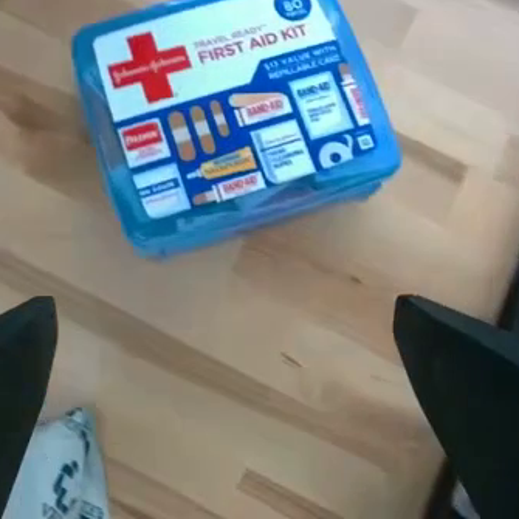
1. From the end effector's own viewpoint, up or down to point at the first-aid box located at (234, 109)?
up
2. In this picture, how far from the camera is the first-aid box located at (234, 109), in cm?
26.8
